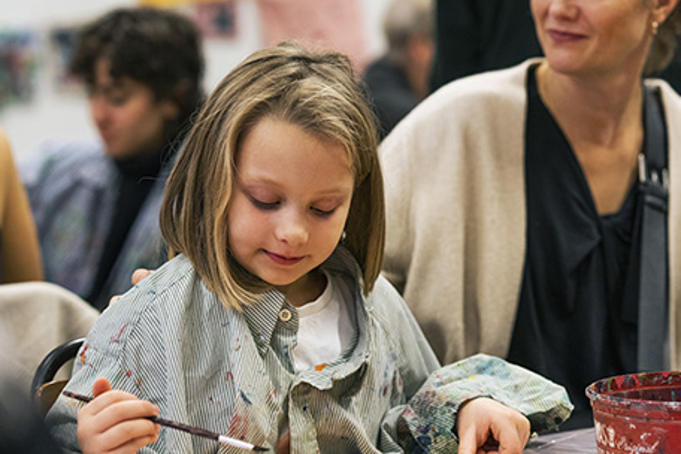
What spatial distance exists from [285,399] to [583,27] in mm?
933

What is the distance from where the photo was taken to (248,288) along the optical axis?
5.46ft

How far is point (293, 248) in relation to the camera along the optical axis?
162cm

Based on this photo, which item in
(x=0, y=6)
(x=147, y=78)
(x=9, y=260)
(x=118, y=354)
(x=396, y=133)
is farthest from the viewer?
(x=0, y=6)

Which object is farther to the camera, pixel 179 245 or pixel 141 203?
pixel 141 203

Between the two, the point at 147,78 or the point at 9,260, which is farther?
the point at 147,78

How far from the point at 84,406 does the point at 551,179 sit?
1106mm

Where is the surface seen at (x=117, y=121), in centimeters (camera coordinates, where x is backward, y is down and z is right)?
(-333, -27, -58)

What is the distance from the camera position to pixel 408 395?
1852mm

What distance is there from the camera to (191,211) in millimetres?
1678

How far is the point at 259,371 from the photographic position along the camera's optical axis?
1634 millimetres

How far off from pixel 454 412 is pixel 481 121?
0.70 m

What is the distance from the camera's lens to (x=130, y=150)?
334 centimetres

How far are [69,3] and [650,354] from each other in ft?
9.19

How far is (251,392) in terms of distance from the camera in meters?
1.62

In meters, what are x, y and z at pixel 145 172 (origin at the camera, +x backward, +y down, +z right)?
(-3.34, -0.14, -0.50)

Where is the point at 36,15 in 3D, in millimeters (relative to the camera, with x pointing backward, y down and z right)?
(-4338, -709, -1018)

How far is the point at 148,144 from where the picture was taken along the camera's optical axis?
336 cm

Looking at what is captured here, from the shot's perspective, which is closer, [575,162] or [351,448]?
[351,448]

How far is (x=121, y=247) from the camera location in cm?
333

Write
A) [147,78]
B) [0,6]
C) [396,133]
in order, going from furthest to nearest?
[0,6] > [147,78] > [396,133]

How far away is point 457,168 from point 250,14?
2.77 meters

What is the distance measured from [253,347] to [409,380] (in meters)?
0.31
